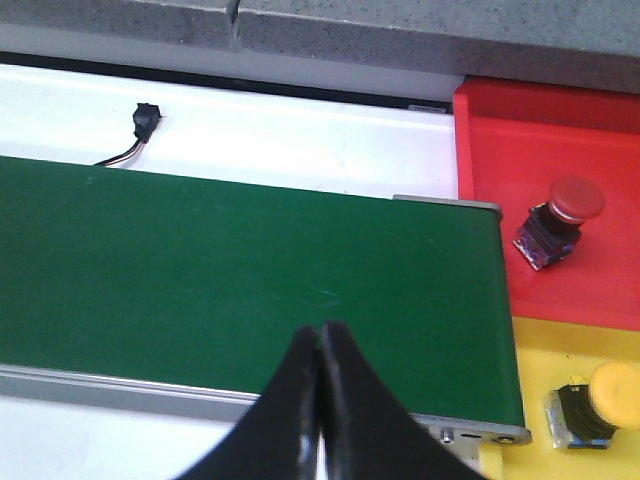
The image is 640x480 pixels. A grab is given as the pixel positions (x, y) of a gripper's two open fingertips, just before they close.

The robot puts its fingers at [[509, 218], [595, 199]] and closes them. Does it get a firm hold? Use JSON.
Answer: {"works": true}

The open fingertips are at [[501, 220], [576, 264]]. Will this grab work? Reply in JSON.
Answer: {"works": false, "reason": "slips"}

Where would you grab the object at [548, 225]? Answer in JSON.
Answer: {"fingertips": [[525, 198], [597, 241]]}

